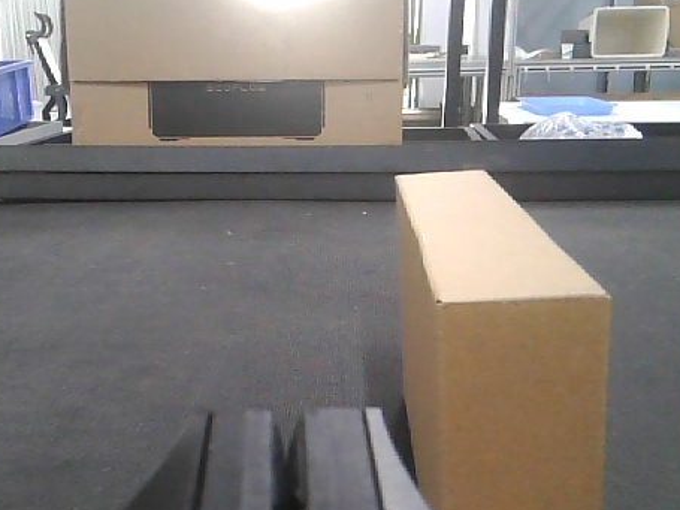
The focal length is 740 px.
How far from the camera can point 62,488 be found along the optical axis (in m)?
0.387

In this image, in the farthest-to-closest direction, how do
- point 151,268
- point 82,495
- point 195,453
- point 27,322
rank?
point 151,268, point 27,322, point 82,495, point 195,453

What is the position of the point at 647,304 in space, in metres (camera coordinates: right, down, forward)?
(0.258, 0.042, 0.657)

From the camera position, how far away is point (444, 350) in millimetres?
250

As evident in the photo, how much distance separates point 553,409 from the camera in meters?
0.255

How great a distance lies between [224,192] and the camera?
102.4cm

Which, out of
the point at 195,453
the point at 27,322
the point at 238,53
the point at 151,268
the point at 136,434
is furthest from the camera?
the point at 238,53

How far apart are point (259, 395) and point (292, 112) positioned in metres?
0.607

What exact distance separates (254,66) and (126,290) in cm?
44.4

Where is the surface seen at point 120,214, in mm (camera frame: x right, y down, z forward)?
(-290, -53, 961)

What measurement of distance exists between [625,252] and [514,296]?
60.8 centimetres

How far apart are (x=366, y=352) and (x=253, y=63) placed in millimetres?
573

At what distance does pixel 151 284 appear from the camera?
0.697 metres

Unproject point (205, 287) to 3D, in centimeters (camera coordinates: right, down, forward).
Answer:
(-12.6, 3.1, 68.8)

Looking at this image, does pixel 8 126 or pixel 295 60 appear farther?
pixel 8 126

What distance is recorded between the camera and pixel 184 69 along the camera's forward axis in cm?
100.3

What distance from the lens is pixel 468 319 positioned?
247 millimetres

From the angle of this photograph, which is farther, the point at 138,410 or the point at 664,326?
the point at 664,326

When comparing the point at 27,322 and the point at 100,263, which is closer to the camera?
the point at 27,322

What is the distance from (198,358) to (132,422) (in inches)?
3.78

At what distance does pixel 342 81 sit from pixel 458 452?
812mm

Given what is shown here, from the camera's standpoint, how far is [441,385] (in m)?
0.255

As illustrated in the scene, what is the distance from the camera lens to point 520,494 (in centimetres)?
26.5
